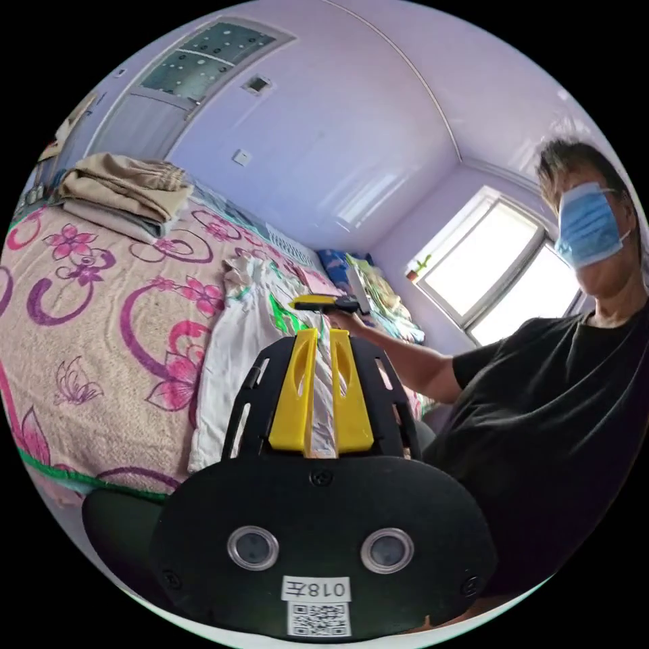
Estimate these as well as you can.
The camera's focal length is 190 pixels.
Prompt: Which of the two, point (x=416, y=332) or point (x=370, y=196), is further from the camera?
Response: point (x=370, y=196)

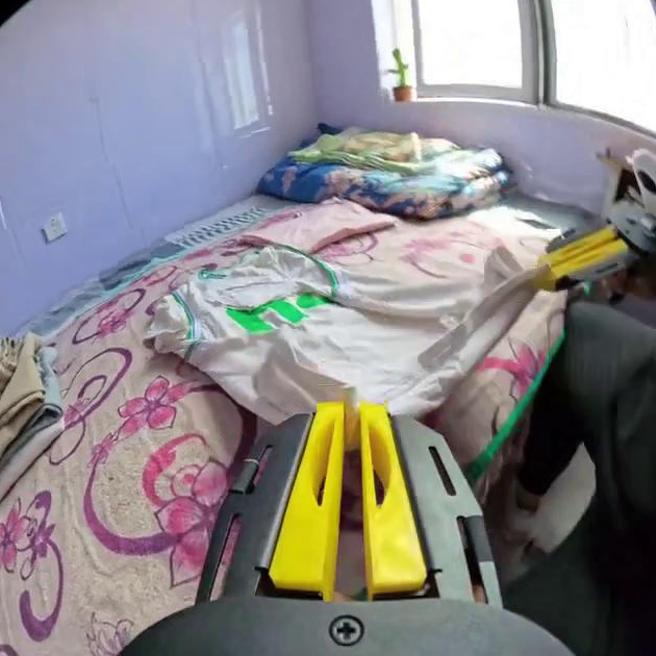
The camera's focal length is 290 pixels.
Prompt: Which of the two, point (x=507, y=166) or point (x=418, y=616), is further from the camera?
Response: point (x=507, y=166)

